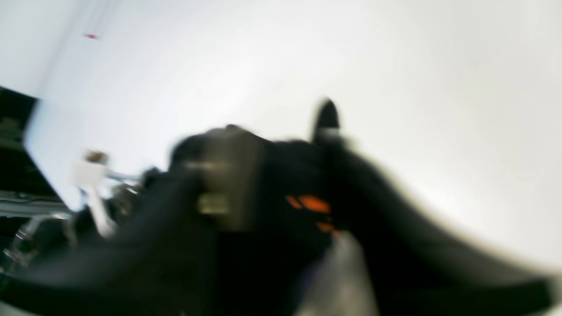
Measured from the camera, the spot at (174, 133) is 40.2 cm away.
